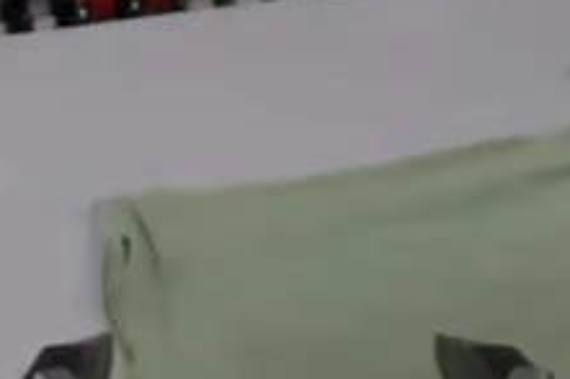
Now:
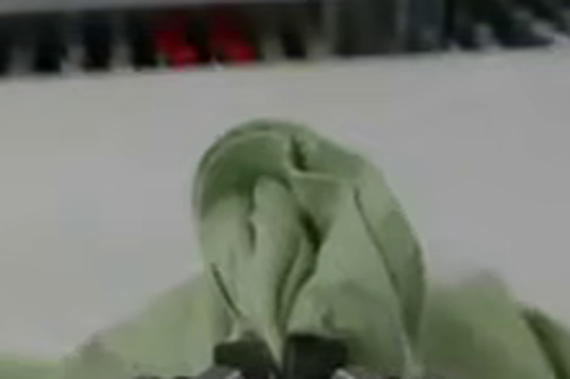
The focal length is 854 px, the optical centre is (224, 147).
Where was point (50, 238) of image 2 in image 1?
[11, 200]
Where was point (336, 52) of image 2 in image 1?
out of view
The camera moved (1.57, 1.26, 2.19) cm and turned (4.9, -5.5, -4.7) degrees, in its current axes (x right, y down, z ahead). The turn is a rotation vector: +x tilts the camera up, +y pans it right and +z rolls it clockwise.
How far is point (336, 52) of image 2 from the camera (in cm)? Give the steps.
In image 1: out of view, so can't triangulate
Depth by eye ≈ 126.8 cm
